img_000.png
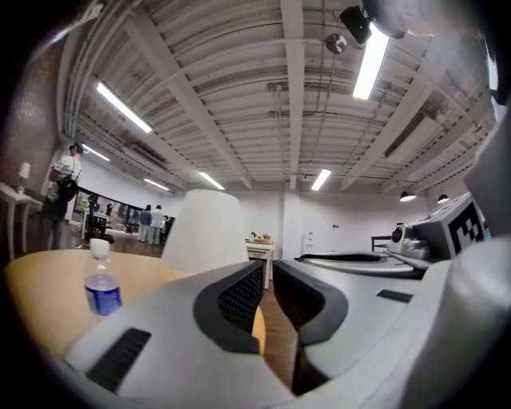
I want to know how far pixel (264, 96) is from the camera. ~1.44 m
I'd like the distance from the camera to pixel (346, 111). ~1.43 m
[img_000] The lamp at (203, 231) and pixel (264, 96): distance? ~2.04 m
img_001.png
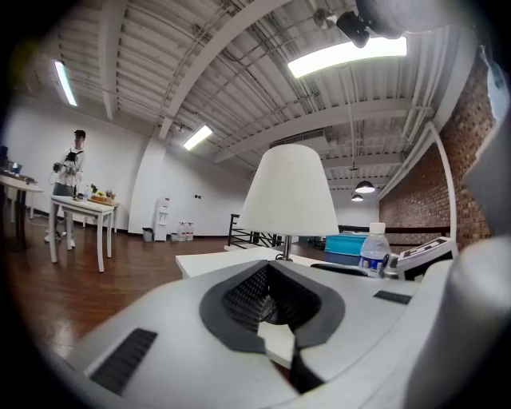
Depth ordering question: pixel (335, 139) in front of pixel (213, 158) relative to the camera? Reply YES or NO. YES
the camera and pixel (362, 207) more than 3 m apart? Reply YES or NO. YES
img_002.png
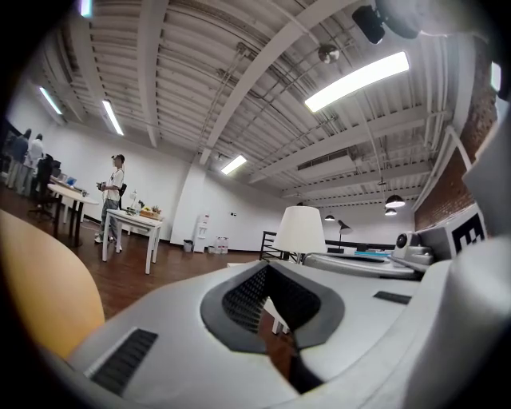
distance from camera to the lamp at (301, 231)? ~0.40 m
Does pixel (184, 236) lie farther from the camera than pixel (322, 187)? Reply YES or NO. NO
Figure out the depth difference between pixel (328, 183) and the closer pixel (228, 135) ~1.20 m
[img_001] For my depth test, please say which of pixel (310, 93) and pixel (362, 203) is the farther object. pixel (362, 203)
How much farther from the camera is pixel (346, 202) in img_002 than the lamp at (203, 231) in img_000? 4.23 m
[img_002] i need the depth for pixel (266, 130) ~2.20 m
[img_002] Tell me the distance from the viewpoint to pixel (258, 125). ~2.10 m
